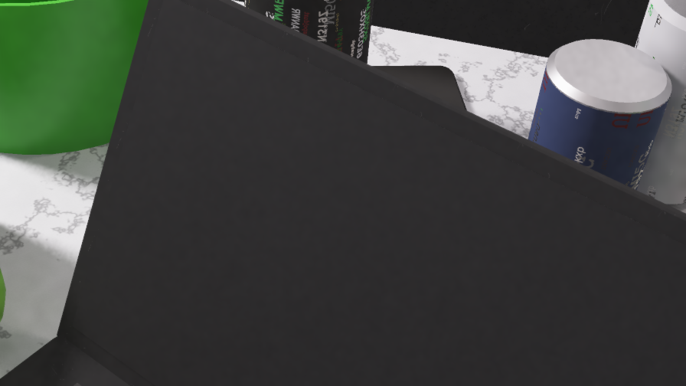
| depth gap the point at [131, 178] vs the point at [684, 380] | 12.5 cm |
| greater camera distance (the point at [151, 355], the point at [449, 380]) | the point at [151, 355] |
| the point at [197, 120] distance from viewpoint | 45.5 cm |
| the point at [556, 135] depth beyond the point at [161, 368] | 9.1 cm |
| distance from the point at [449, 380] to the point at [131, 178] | 18.8 cm |
